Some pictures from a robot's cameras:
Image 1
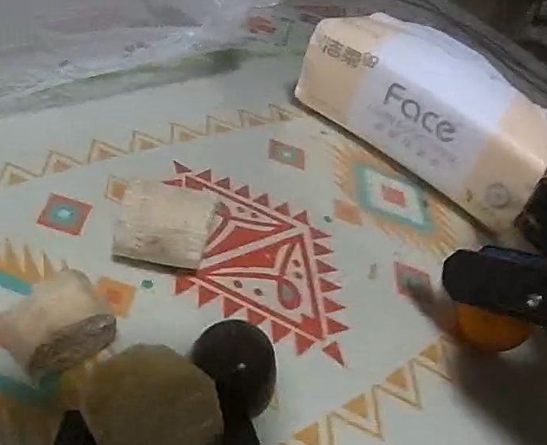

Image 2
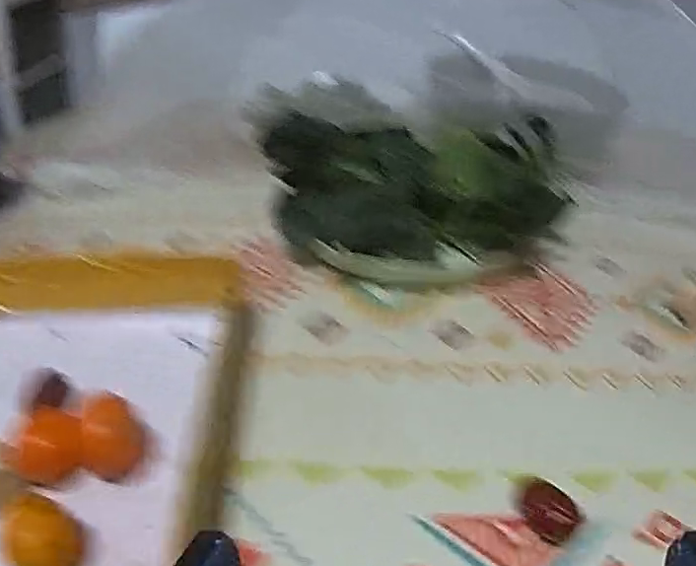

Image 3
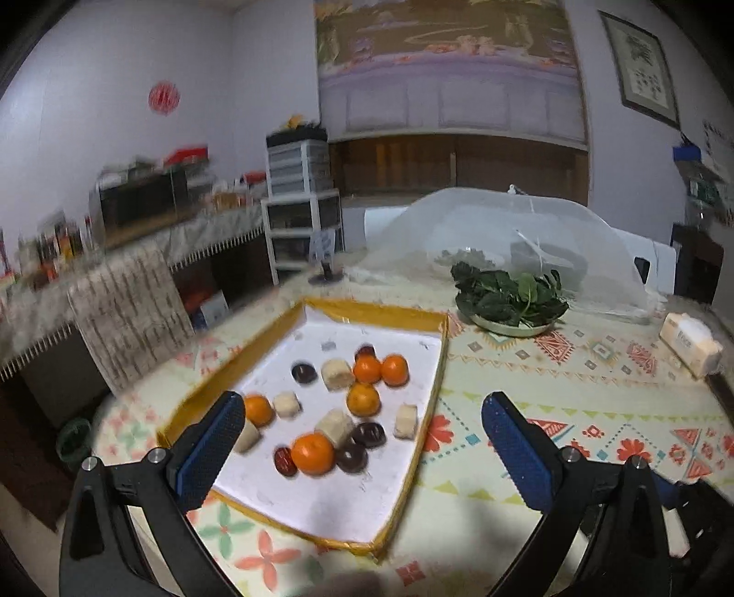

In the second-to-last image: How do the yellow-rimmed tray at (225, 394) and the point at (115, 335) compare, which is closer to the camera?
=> The yellow-rimmed tray at (225, 394) is closest.
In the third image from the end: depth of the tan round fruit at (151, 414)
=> Maybe 99 millimeters.
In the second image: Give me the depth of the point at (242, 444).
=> The point at (242, 444) sits about 265 millimeters away.
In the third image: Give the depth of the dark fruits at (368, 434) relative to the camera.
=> Depth: 229 millimeters.
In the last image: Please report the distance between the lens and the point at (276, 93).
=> About 1442 millimeters.
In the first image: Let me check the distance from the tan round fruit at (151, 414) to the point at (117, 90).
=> My estimate is 198 millimeters.
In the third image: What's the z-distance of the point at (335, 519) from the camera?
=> About 174 millimeters.
